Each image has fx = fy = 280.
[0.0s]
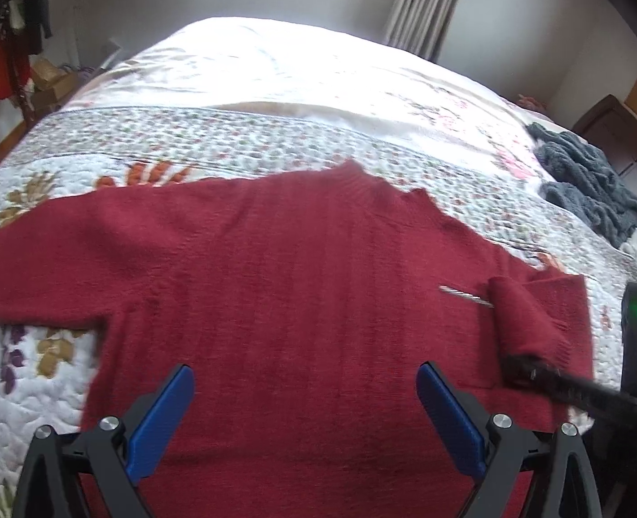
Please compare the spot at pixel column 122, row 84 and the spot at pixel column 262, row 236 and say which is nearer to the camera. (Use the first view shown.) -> The spot at pixel column 262, row 236 is closer to the camera.
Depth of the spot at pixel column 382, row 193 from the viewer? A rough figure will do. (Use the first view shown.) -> Its depth is about 33cm.
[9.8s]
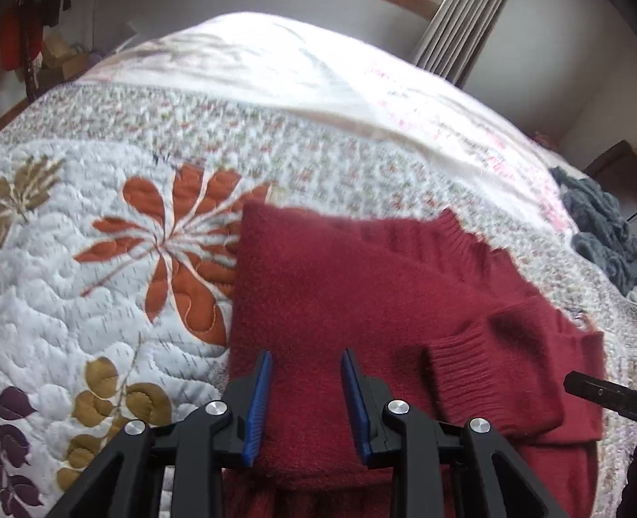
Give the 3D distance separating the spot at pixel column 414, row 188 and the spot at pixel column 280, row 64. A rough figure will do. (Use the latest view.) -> Close to 42cm.
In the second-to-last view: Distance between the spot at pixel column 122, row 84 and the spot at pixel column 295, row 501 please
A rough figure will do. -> About 80cm, straight-line.
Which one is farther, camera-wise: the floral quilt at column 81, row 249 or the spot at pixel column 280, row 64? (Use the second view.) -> I think the spot at pixel column 280, row 64.
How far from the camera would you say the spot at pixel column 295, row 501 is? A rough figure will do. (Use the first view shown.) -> Looks like 13cm.
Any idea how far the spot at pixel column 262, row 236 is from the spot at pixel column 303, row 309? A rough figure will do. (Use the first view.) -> That's roughly 8cm.
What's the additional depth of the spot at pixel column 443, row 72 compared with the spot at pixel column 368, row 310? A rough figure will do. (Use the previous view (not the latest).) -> Depth difference is 62cm.
